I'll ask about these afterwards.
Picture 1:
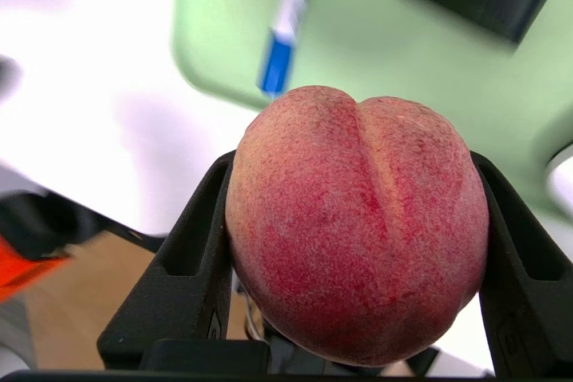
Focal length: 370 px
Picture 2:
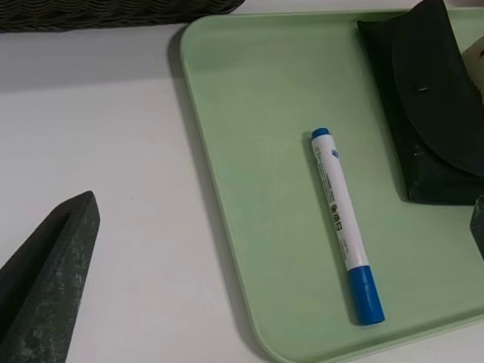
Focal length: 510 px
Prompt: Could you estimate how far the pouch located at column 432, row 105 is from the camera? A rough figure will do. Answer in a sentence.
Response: The photo places the pouch located at column 432, row 105 at a depth of 38cm.

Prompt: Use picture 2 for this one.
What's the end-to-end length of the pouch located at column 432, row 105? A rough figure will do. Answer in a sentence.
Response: The longest visible dimension of the pouch located at column 432, row 105 is 16cm.

